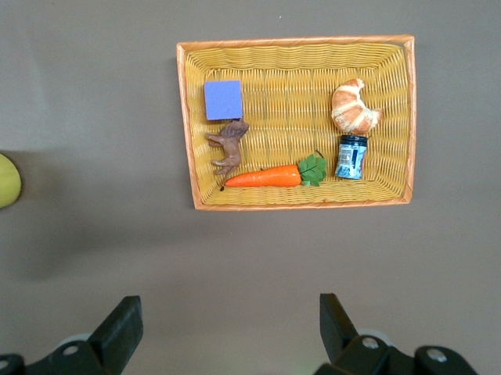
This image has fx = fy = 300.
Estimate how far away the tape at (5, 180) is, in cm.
56.7
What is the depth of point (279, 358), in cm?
64.9
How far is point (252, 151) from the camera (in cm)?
58.4
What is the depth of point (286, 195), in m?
0.56
